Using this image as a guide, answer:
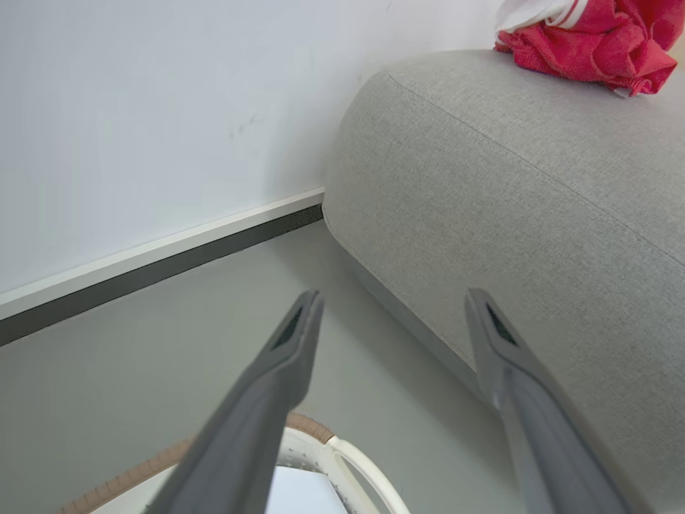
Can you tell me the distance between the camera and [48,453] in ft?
1.21

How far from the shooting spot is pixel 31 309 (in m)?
0.44

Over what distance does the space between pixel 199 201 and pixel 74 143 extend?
155 mm

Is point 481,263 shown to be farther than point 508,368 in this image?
Yes

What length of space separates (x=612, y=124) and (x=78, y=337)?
25.74 inches

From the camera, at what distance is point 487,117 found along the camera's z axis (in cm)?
32.0

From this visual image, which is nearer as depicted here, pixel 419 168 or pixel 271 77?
pixel 419 168

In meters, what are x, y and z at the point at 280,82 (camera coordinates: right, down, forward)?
(-0.079, -0.225, 0.468)

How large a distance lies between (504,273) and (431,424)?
0.25m

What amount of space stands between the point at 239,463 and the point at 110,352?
48.4cm

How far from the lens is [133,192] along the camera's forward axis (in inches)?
17.29

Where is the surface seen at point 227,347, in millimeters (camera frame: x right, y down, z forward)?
(-152, 122, 483)

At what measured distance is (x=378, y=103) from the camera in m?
0.38

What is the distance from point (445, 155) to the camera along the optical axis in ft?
1.08

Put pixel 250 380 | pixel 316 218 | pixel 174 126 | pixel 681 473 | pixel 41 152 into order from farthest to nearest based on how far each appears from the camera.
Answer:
1. pixel 316 218
2. pixel 174 126
3. pixel 41 152
4. pixel 681 473
5. pixel 250 380

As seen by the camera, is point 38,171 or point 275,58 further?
point 275,58

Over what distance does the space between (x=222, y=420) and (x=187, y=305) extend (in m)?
0.49

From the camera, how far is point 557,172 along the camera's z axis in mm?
278

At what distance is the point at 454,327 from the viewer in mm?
380

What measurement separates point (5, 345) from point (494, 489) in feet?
2.03

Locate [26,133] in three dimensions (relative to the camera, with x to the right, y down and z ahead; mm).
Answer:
(-285, -112, 340)

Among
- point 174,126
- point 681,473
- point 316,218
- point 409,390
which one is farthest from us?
point 316,218

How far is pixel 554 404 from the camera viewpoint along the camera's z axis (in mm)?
59
